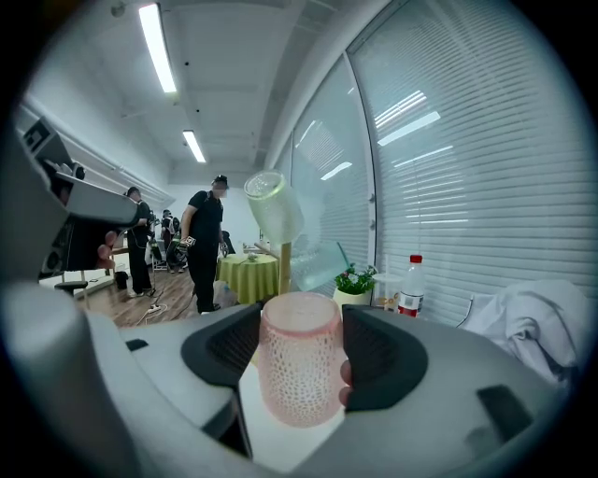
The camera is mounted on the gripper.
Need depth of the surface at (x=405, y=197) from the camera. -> 16.3 in
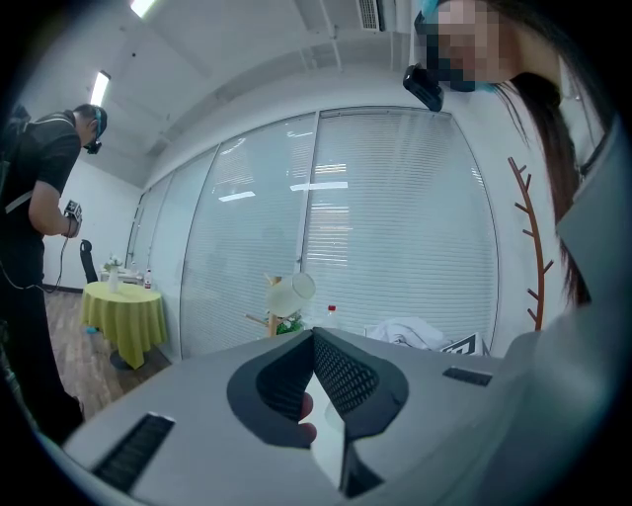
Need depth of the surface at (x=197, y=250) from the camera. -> 40.1 in
